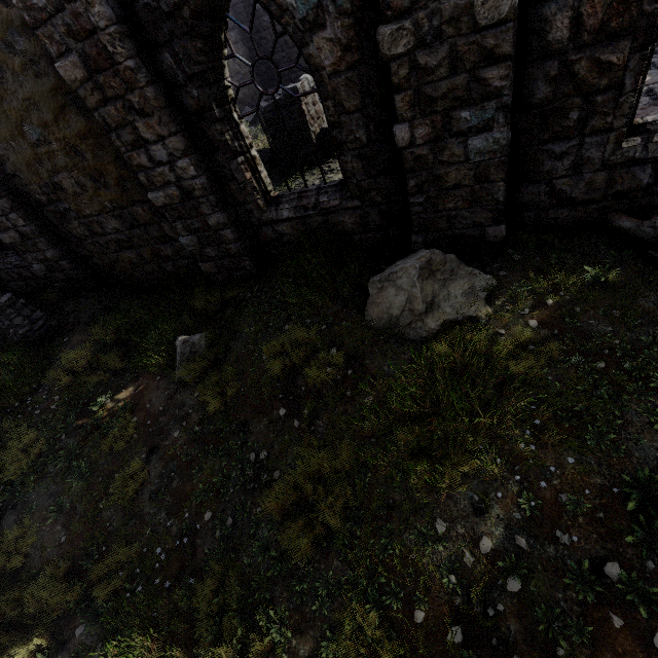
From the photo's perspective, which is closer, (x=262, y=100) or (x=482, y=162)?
(x=482, y=162)

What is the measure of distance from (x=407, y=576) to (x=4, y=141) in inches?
389

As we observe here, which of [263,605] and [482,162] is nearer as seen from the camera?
[263,605]

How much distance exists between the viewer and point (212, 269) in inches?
287

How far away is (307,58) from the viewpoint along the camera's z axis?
4.27 m

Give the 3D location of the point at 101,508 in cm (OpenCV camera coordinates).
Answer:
(-347, 274, 502)

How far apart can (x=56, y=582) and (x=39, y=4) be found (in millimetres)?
7596

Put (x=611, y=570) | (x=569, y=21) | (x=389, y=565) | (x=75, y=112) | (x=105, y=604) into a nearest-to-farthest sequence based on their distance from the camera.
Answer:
(x=611, y=570)
(x=389, y=565)
(x=569, y=21)
(x=105, y=604)
(x=75, y=112)

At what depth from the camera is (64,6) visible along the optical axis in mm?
4219

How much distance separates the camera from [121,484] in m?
5.20

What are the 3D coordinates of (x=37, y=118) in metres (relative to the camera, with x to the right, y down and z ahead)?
(-5.22, -3.77, 5.89)

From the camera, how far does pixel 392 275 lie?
4.82 metres

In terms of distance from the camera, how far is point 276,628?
3.33 m

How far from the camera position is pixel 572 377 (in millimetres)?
3496

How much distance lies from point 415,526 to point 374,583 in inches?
24.9

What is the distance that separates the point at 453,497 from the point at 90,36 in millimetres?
7194

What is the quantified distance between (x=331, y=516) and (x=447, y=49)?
5.17 m

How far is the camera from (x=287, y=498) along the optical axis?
3848 mm

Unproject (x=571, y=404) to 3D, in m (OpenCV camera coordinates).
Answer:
(2.50, 0.78, 3.39)

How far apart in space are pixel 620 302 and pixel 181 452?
21.2ft

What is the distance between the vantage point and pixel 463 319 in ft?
14.5

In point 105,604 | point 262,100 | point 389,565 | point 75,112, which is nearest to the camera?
point 389,565
